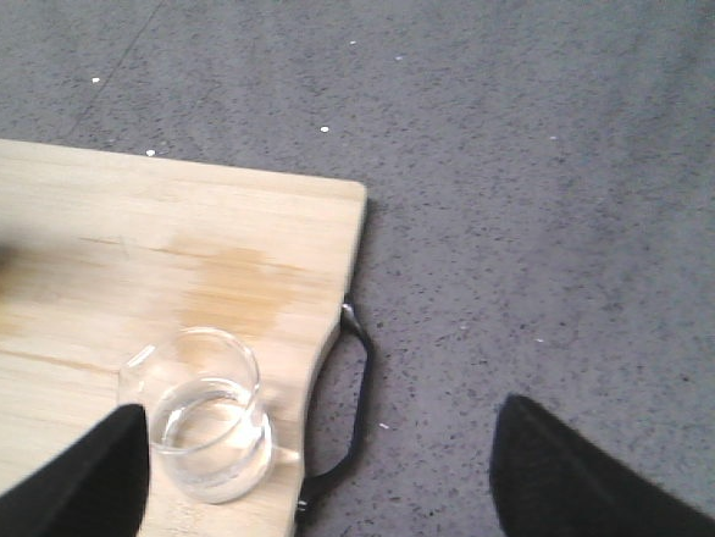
1. How far is the black strap handle at pixel (317, 485) displaced vertically from the end effector's aim, in the end effector frame?
Down by 9.6 centimeters
2. Along the gripper's pointing direction, would the black strap handle at pixel (317, 485) lie beyond a 20 centimeters advance? Answer yes or no.
No
3. How far left or right should I steer the arm to line up with the black strap handle at pixel (317, 485)?
Left by 0.4 centimeters
